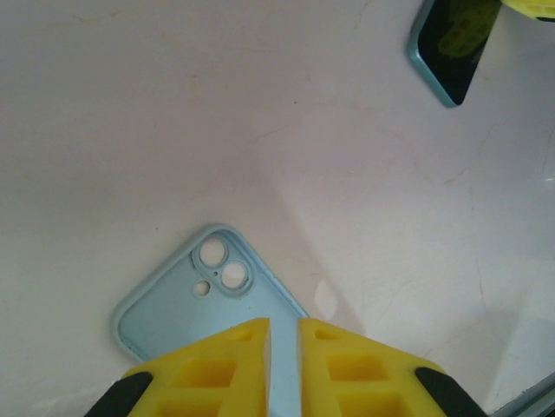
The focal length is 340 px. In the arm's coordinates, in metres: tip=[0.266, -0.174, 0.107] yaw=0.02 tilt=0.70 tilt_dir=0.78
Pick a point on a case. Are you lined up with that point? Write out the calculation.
Case: pixel (173, 304)
Where the gripper would land if it went straight down: (190, 280)
Error right in the image ≈ -0.008 m
Error up in the image ≈ -0.011 m
Image right, in the arm's axes = (cos(yaw), sin(yaw)) = (cos(0.02), sin(0.02)) = (1.000, 0.020)
Image up, in the arm's axes = (-sin(yaw), cos(yaw)) = (-0.020, 1.000)
Move = error right × image right + error up × image up = -0.008 × (1.000, 0.020) + (-0.011) × (-0.020, 1.000) = (-0.008, -0.011) m
Target = tip + move = (0.266, -0.174) + (-0.008, -0.011) = (0.258, -0.185) m
Distance to move = √((-0.008)² + (-0.011)²) = 0.014 m
Lined up (within 0.02 m)? 0.014 < 0.02, so yes
